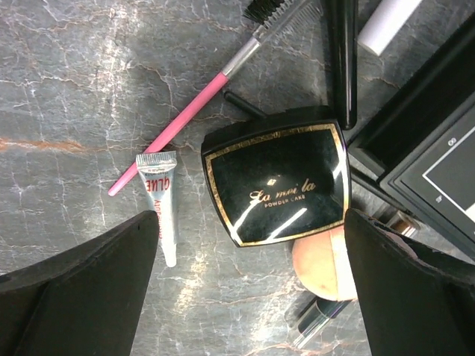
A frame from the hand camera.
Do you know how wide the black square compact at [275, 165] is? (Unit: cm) Looks like 6.5 cm.
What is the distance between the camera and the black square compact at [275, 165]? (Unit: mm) Looks like 145 mm.
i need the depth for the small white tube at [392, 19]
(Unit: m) I'd estimate 0.132 m.
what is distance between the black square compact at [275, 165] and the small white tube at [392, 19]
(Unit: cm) 7.7 cm or so.
